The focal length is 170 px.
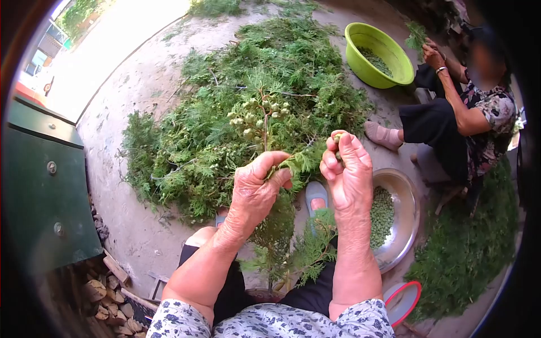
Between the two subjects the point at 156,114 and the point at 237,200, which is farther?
the point at 156,114

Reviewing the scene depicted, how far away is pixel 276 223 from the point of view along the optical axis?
432 mm

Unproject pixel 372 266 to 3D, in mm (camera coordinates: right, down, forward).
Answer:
(168, 156, 205)

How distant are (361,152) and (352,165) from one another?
0.035 meters

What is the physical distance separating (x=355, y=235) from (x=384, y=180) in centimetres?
63.3

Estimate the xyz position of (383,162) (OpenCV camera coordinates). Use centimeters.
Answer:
(58.6, -2.9, 73.2)

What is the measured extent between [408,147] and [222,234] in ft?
3.468

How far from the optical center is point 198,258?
0.226m

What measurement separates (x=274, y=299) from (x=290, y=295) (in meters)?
0.048

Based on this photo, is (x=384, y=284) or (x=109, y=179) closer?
(x=384, y=284)

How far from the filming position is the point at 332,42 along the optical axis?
808mm

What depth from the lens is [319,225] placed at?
1.142 feet

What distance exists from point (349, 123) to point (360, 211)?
24.40 inches

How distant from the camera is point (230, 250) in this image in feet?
0.745

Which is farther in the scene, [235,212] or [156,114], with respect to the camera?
[156,114]

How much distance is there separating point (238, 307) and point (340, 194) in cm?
42.3

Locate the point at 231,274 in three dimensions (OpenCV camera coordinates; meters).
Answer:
(-0.090, 0.272, 0.378)

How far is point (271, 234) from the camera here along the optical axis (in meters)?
0.423

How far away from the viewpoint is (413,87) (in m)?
0.703

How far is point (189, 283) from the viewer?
8.11 inches

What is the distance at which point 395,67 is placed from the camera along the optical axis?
0.721 m
